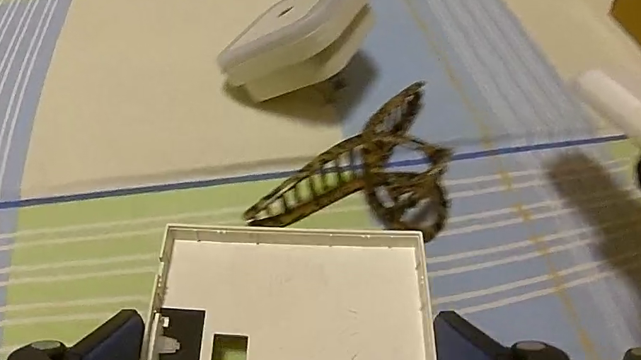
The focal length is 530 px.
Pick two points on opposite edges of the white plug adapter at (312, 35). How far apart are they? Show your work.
Physical span ≈ 7.6 cm
Endpoints: (222, 76), (371, 9)
Span in pixels = sqrt((371 - 222)^2 + (76 - 9)^2) = 163 px
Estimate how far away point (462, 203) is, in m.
0.22
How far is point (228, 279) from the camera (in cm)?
16.7
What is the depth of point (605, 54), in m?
0.31
